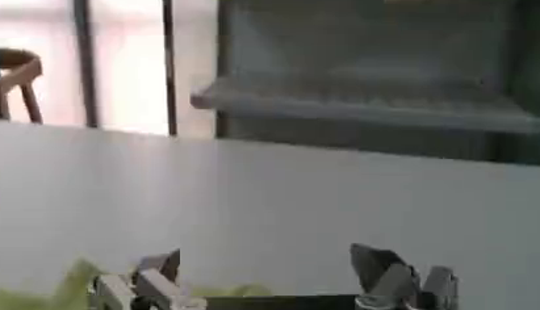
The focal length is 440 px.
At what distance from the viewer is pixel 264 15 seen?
4.809ft

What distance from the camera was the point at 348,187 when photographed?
503 millimetres

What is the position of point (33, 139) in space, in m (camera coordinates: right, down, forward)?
(-0.344, -0.022, 0.621)

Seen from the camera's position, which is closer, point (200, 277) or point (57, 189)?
point (200, 277)

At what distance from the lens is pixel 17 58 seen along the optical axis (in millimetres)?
1798

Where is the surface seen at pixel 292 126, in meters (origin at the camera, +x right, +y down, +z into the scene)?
(0.077, -0.099, 1.545)

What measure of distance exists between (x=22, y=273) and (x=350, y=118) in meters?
0.93

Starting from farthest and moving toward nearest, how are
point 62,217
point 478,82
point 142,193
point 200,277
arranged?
1. point 478,82
2. point 142,193
3. point 62,217
4. point 200,277

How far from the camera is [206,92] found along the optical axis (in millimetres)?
1242

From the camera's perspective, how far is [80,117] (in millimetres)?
2022

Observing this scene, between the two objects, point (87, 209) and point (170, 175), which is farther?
point (170, 175)

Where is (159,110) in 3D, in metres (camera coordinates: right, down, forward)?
(-0.487, -0.193, 1.908)

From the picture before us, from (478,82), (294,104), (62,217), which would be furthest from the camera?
(478,82)

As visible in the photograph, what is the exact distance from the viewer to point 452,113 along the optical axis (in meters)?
1.12

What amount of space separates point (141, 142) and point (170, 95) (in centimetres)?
50.0

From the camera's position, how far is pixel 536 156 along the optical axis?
1.19 meters

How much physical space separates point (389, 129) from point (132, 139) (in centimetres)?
104.2

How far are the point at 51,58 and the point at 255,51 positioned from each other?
104.8 centimetres

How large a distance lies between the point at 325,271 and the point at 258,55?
1.25 meters

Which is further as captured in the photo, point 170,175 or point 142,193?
point 170,175

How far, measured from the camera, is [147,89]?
188.9 centimetres

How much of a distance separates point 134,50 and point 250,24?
621mm

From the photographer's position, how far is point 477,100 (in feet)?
4.05
